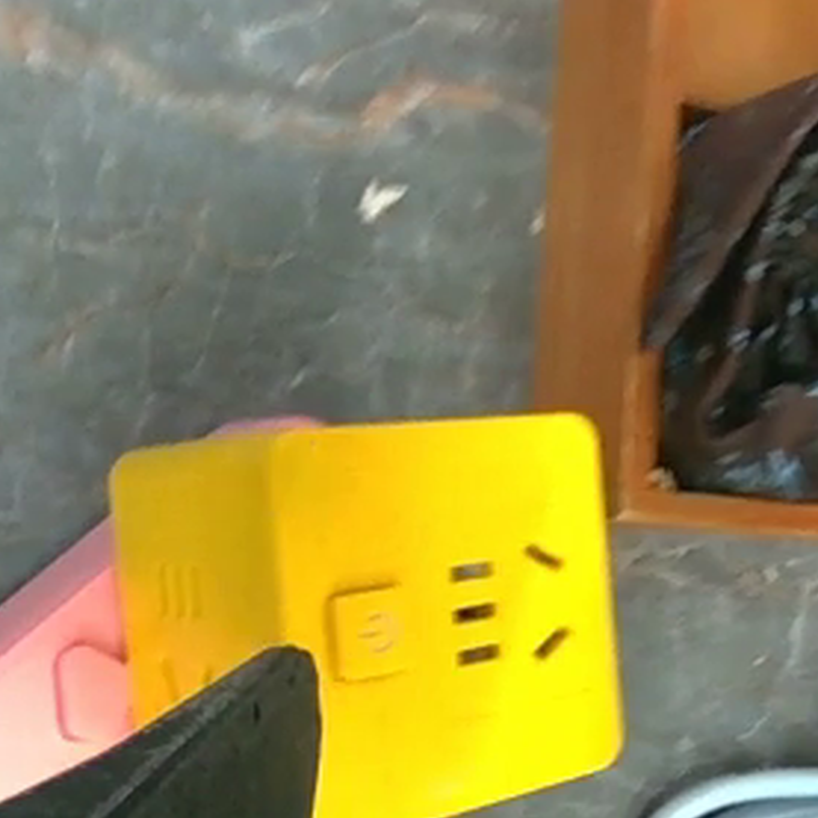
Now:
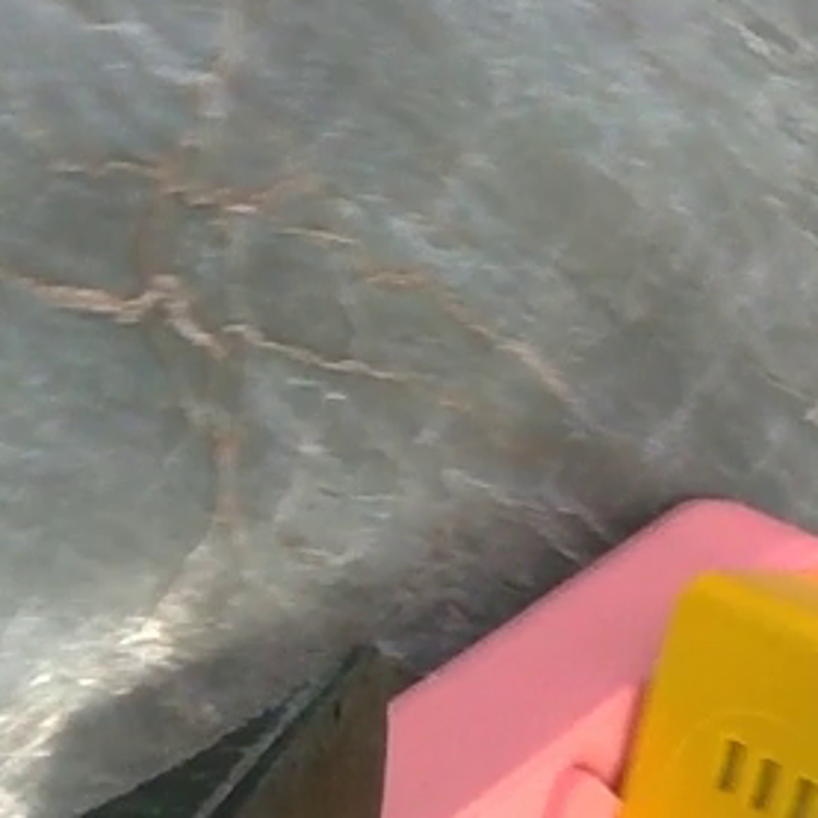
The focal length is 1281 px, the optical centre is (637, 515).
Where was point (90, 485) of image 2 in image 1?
out of view
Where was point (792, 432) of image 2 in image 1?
hidden
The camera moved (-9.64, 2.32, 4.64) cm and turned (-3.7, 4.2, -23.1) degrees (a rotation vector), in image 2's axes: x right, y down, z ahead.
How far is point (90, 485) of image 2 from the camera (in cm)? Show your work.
In image 1: out of view, so can't triangulate
Estimated depth ≈ 18.1 cm
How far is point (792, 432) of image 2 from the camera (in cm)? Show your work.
In image 1: hidden, so can't triangulate
Estimated depth ≈ 24.0 cm
